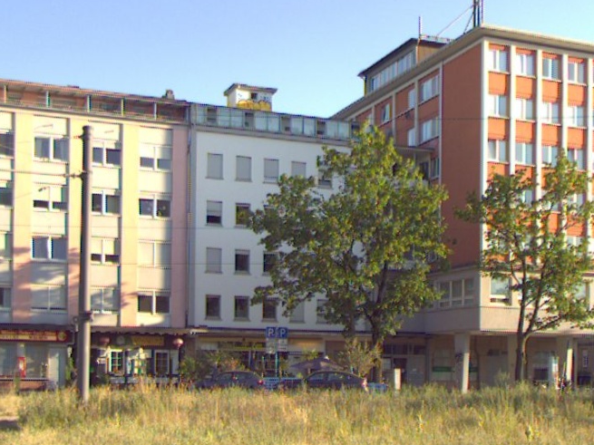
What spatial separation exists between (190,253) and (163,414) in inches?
1488

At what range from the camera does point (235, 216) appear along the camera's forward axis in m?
62.9

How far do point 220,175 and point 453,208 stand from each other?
15.1 m

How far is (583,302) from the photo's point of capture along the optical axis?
198ft

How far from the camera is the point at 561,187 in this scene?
52202 millimetres

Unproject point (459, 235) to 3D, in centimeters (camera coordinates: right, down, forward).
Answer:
(1073, 92, 6003)

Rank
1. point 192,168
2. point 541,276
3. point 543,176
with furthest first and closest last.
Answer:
point 192,168
point 543,176
point 541,276

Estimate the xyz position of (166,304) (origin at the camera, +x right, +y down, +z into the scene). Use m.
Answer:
(-8.33, 4.98, 56.43)

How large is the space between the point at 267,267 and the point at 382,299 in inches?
465

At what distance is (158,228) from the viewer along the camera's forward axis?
56.8 metres

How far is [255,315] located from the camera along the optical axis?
58.6m

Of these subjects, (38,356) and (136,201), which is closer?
(38,356)

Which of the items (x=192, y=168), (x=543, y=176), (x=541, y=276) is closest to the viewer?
(x=541, y=276)

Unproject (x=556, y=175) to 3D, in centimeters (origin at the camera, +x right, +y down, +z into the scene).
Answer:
(1529, -253, 5439)

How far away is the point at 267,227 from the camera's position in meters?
54.2

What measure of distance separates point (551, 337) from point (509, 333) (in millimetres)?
4138

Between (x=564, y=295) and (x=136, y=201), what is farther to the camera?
(x=136, y=201)

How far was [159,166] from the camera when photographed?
5747cm

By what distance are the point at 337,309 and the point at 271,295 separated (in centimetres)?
429

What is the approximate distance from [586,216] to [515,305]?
6.32m

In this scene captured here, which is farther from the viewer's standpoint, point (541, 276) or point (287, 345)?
point (287, 345)

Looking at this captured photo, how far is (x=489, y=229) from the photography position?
5606 cm

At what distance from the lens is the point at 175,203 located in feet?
189
